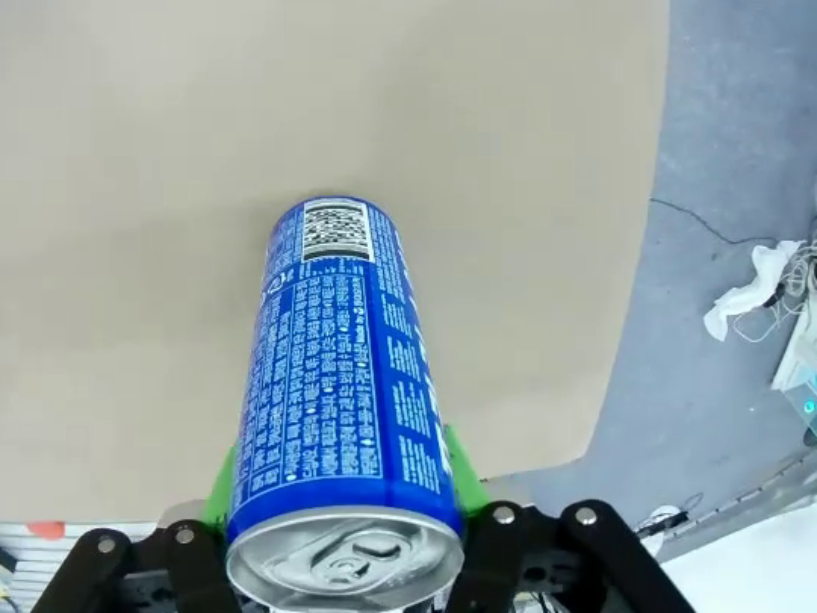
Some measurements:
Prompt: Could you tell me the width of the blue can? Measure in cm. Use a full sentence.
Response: Edge to edge, the blue can spans 5.3 cm.

